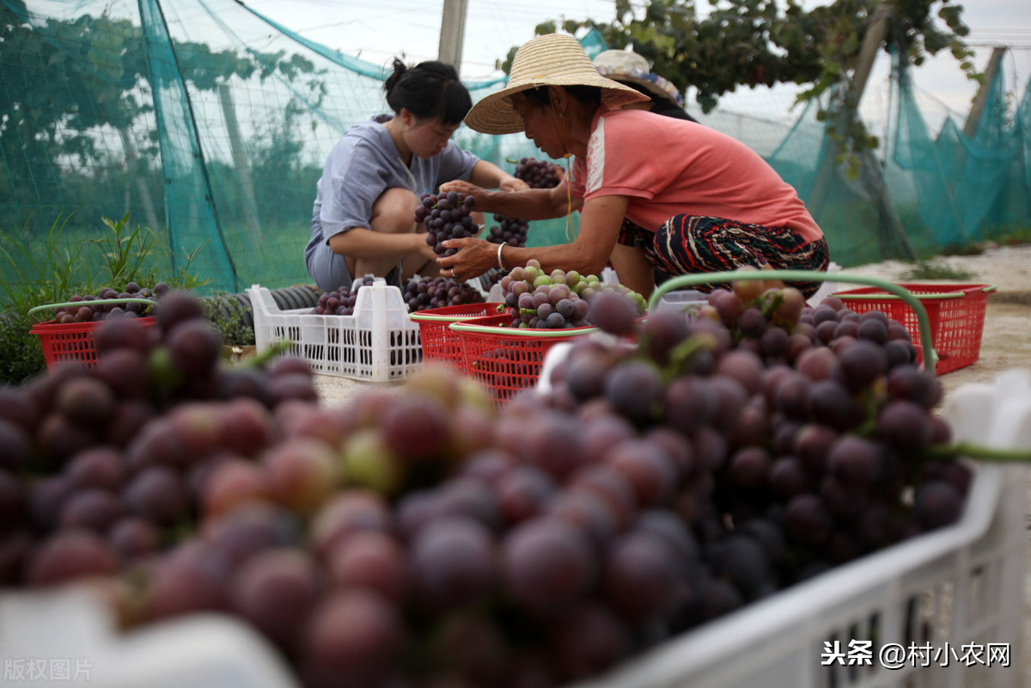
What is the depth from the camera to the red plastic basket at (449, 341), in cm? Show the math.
Edge pixels: (410, 313), (496, 312)
Real size across the line of sight ≈ 30.4 cm
Size in the image = √((496 - 410)² + (313 - 312)²) = 86 px
Focal length ≈ 710 px
Distance from the camera = focal length · real size / size in the image = 710 · 30.4 / 86 = 251.0 cm
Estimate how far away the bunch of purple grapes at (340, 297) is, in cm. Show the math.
Edge pixels: (314, 309), (373, 283)
Real size across the line of sight ≈ 28.6 cm
Size in the image = √((373 - 314)² + (309 - 283)²) = 64 px
Distance from the camera = focal length · real size / size in the image = 710 · 28.6 / 64 = 317.3 cm
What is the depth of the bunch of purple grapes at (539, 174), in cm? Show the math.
Edge pixels: (515, 167), (560, 181)
Real size across the line of sight ≈ 24.2 cm
Size in the image = √((560 - 515)² + (181 - 167)²) = 47 px
Distance from the camera = focal length · real size / size in the image = 710 · 24.2 / 47 = 365.6 cm
